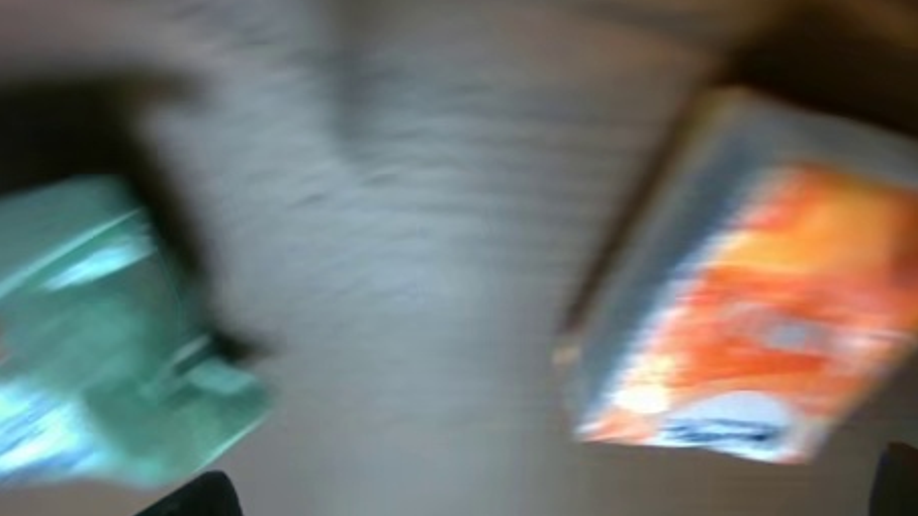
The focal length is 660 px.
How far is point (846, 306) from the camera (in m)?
0.114
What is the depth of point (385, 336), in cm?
15.1
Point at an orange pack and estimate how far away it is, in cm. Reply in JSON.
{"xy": [817, 239], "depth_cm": 10.3}
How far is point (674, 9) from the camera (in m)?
0.106
